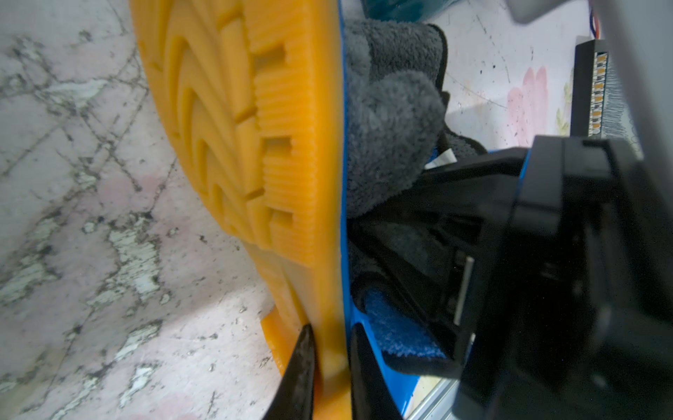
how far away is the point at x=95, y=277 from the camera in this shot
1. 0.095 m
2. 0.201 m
1.
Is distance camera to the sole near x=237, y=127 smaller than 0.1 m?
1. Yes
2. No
1.
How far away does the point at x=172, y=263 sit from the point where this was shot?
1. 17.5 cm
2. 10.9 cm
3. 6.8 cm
2.
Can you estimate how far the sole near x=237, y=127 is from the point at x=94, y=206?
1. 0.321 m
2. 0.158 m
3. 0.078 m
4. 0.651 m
3.
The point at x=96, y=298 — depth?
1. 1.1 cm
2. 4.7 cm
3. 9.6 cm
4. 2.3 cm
3.
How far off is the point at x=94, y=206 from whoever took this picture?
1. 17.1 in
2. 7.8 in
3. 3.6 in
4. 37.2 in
3.
